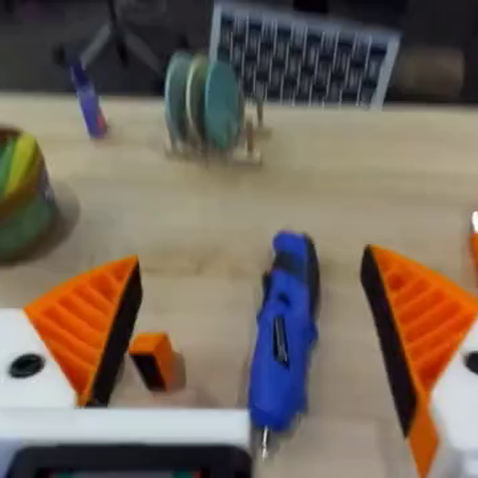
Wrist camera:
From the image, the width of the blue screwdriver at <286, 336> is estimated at 47mm.
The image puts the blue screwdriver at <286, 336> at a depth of 420mm.
